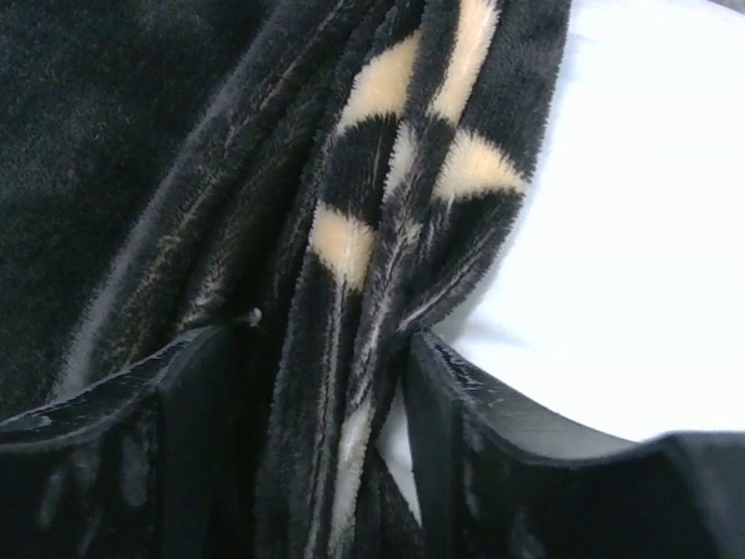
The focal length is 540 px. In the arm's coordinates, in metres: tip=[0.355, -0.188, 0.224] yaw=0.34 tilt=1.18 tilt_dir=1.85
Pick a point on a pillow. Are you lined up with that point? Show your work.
Pillow: pixel (711, 208)
Where the gripper would land if it went straight down: (315, 325)
Gap right in the image ~ 0.106 m
Gap up in the image ~ 0.032 m
Image right, in the arm's axes = (cos(yaw), sin(yaw)) = (cos(0.34), sin(0.34)) = (0.943, 0.333)
Image up, in the arm's axes = (-sin(yaw), cos(yaw)) = (-0.333, 0.943)
Move = gap right * image right + gap up * image up = 0.106 * (0.943, 0.333) + 0.032 * (-0.333, 0.943) = (0.089, 0.065) m
Target = tip + move = (0.355, -0.188) + (0.089, 0.065) = (0.444, -0.123) m
Length of the move = sqrt(0.089**2 + 0.065**2) = 0.110 m
Lined up (within 0.02 m)? 0.110 >= 0.02, so no
